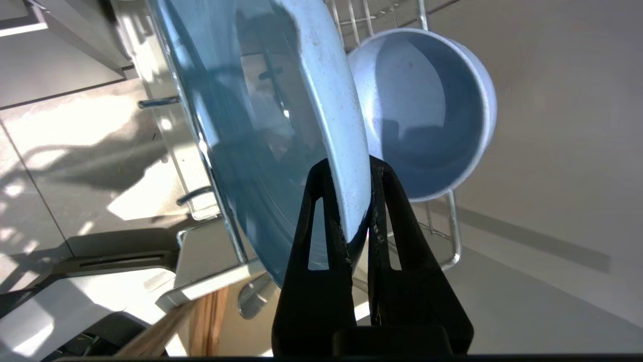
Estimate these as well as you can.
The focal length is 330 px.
Input: Which one's further back, the spot at [97, 296] or the spot at [20, 182]?
Output: spot at [20, 182]
Input: Compute the depth of the spot at [83, 237] in camera coordinates. Use m. Just the number.
Output: 0.689
Input: Out of the spot at [107, 301] and the spot at [80, 205], which is closer in?
Output: spot at [107, 301]
Input: How far does the camera sit from the spot at [51, 259] (m)? Just the number.
Output: 0.682
Input: Find the distance between the spot at [7, 200] and the camera. Use m. Just the number.
Output: 0.644
